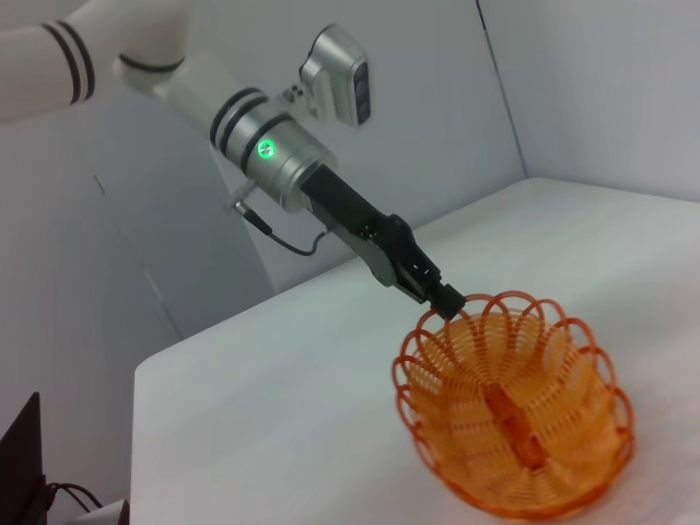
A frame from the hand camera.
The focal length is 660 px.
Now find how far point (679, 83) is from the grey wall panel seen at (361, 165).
about 399mm
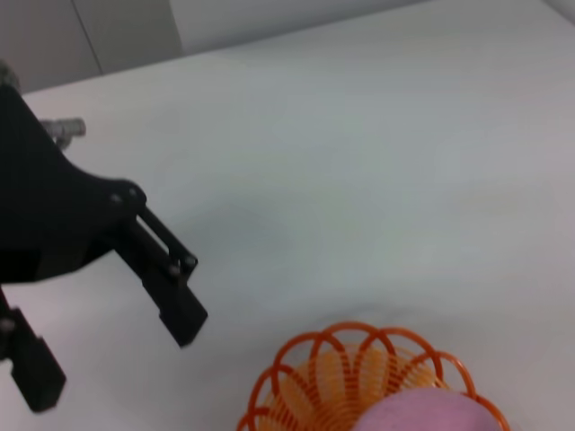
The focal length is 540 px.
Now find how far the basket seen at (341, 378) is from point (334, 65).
about 359mm
